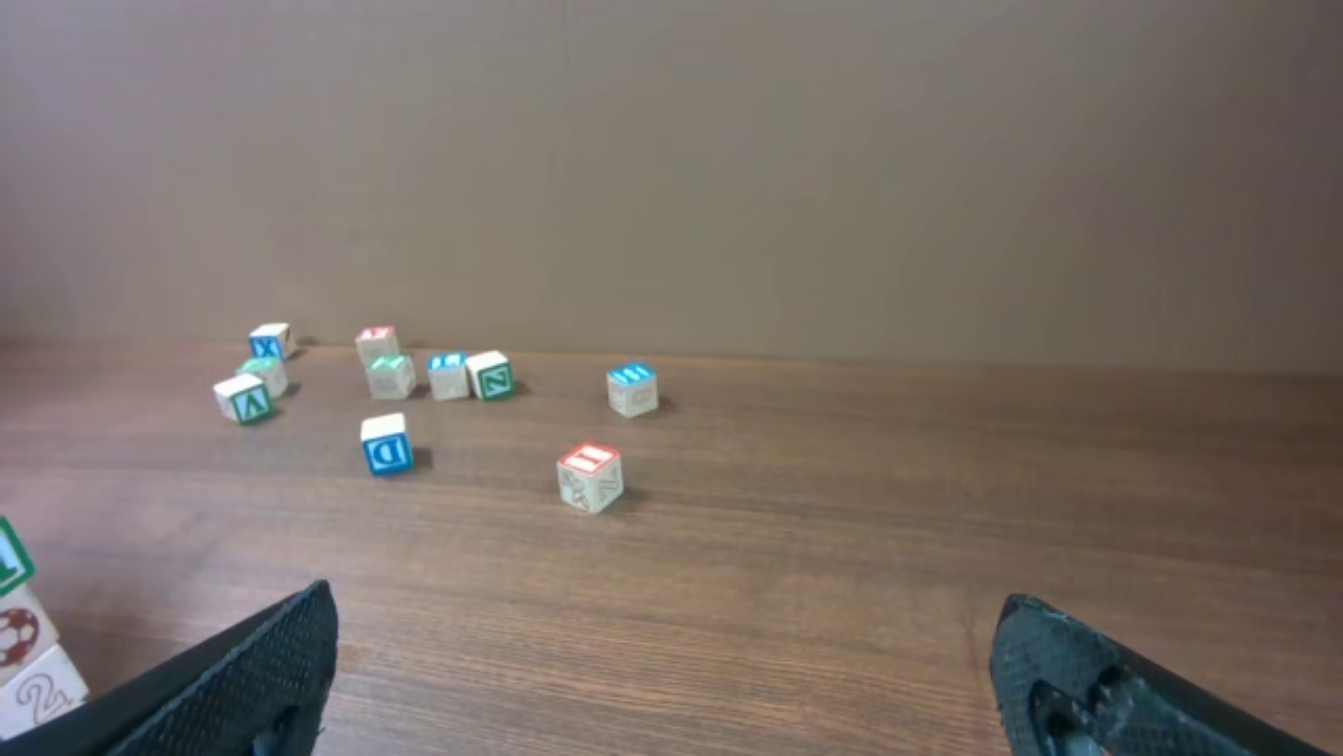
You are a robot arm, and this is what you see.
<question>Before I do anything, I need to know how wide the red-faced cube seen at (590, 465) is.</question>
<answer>4.0 cm</answer>
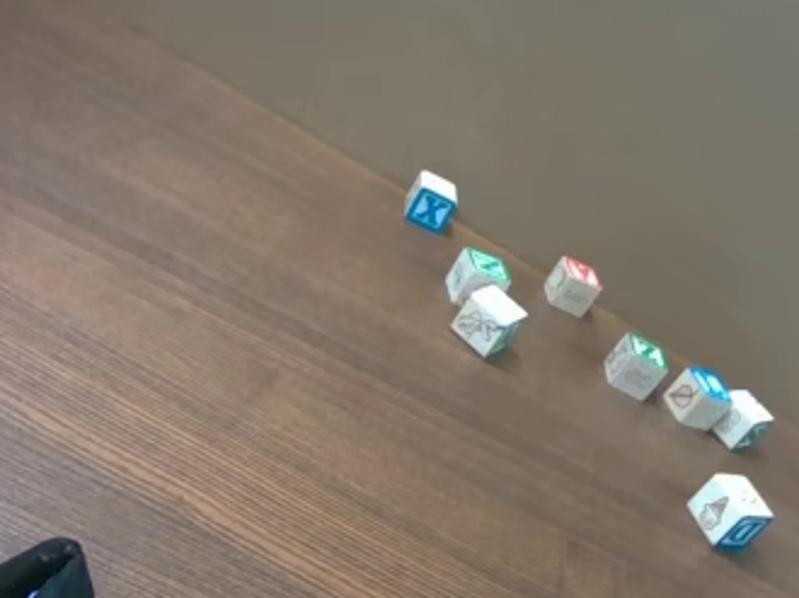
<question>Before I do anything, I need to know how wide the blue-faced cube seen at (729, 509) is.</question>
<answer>4.2 cm</answer>
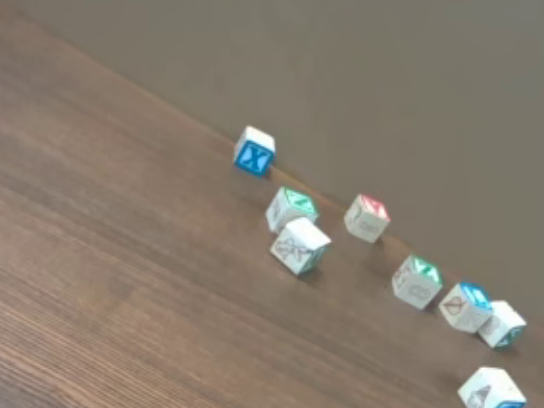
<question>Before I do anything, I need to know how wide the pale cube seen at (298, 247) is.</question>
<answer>3.5 cm</answer>
